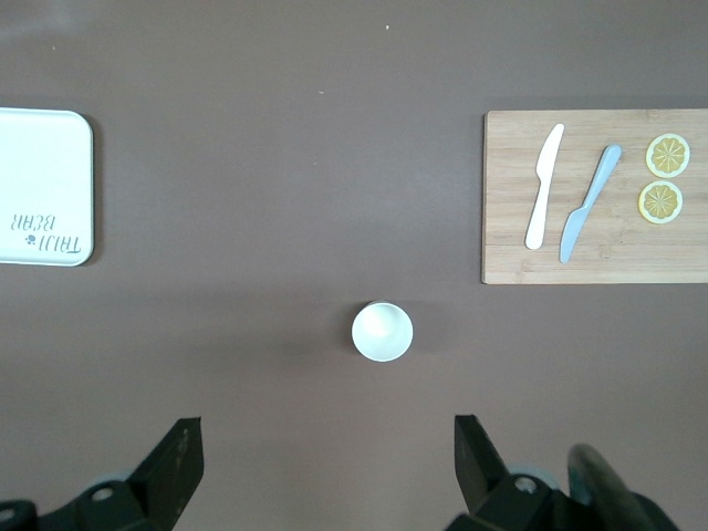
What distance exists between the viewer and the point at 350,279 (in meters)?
0.624

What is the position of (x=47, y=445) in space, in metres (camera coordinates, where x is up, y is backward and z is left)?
(-0.275, -0.656, 0.478)

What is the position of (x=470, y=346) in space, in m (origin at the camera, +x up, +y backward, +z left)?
(-0.117, -0.630, -0.168)

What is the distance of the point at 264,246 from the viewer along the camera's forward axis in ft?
2.038

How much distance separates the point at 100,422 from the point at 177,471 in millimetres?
647

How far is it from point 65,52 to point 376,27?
1.445 feet

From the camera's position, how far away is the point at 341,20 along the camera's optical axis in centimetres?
59.0

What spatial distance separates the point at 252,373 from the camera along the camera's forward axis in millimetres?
639

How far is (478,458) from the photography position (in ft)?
0.389

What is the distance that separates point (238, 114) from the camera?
1.983 ft

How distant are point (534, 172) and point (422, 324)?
0.266 m

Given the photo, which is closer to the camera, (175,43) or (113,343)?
(175,43)

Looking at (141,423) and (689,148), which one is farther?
(141,423)

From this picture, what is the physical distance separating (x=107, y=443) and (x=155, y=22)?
62.5 centimetres

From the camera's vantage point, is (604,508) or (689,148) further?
(689,148)

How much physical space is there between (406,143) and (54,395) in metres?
0.650

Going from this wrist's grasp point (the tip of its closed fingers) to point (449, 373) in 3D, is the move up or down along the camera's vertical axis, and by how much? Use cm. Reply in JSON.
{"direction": "down", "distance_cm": 9.8}

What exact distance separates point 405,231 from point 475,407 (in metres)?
0.283

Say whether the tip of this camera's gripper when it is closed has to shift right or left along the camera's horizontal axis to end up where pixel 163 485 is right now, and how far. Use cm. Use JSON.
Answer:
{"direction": "left", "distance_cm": 4.3}

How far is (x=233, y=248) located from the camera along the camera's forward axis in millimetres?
622

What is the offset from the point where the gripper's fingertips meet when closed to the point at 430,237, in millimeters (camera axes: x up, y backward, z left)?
(103, -452, -118)

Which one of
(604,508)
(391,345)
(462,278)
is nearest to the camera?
(604,508)

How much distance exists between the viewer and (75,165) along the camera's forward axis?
0.611 m

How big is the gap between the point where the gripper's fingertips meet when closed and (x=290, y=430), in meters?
0.525

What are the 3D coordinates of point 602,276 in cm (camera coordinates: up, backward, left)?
(-1.2, -60.1, -34.8)

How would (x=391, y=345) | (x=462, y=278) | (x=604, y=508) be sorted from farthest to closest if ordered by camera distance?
(x=462, y=278) > (x=391, y=345) > (x=604, y=508)

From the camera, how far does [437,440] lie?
0.643 m
